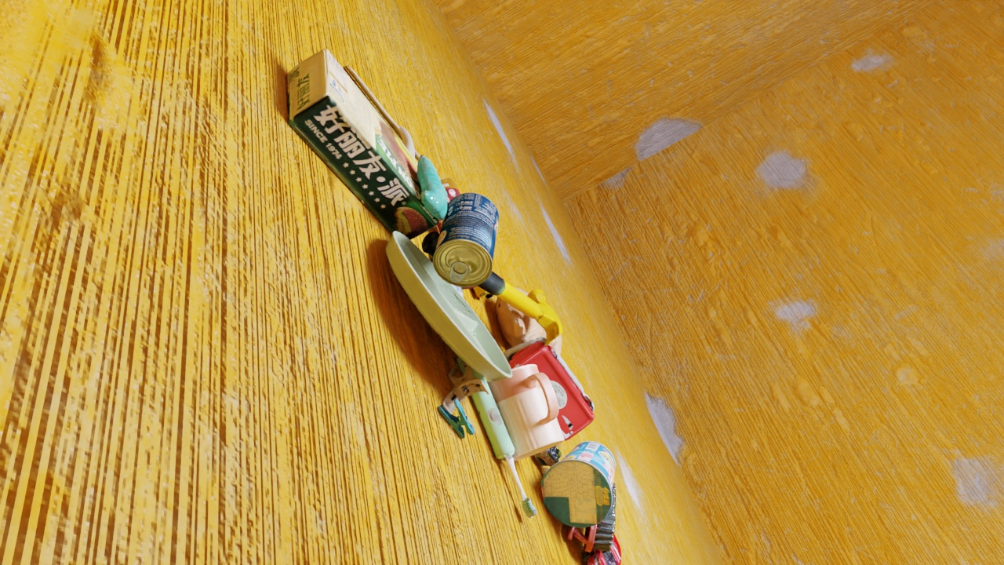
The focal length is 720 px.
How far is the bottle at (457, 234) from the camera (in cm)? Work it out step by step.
Opposite edges: (461, 193), (461, 287)
True span ~ 14.6 cm
Span in pixels = 287 - 193 = 94 px
Depth = focal length * true span / span in pixels = 720 * 14.6 / 94 = 111.8 cm
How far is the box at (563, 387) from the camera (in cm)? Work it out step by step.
Opposite edges: (524, 346), (585, 427)
True span ~ 16.7 cm
Span in pixels = sqrt((585 - 524)**2 + (427 - 346)**2) = 101 px
Depth = focal length * true span / span in pixels = 720 * 16.7 / 101 = 119.0 cm
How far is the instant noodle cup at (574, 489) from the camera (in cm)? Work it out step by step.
Opposite edges: (583, 441), (582, 527)
True span ~ 12.1 cm
Span in pixels = sqrt((583 - 582)**2 + (527 - 441)**2) = 86 px
Depth = focal length * true span / span in pixels = 720 * 12.1 / 86 = 101.3 cm
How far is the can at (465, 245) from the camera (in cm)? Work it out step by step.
Opposite edges: (483, 195), (456, 285)
True span ~ 12.2 cm
Span in pixels = sqrt((483 - 456)**2 + (285 - 195)**2) = 94 px
Depth = focal length * true span / span in pixels = 720 * 12.2 / 94 = 93.4 cm
